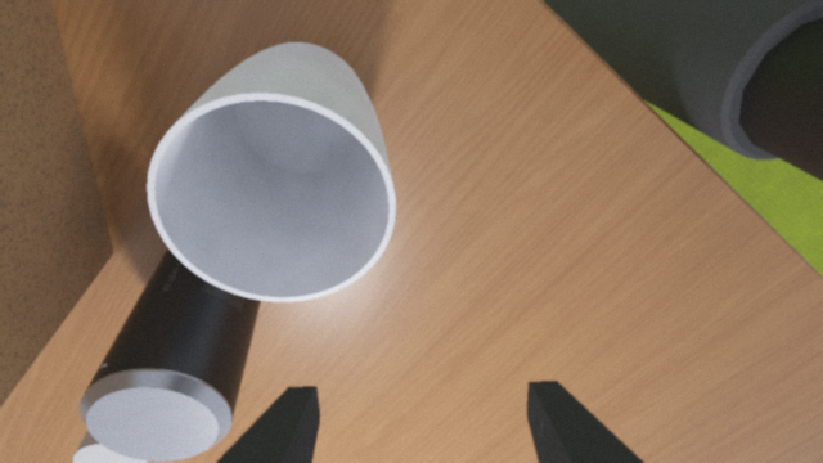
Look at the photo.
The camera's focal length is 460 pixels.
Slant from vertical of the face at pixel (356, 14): 90°
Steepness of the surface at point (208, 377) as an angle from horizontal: 89°
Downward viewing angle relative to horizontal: 56°
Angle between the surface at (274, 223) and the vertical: 3°
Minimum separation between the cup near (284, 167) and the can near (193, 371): 0.9 inches
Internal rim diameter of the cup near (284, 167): 3.0 inches
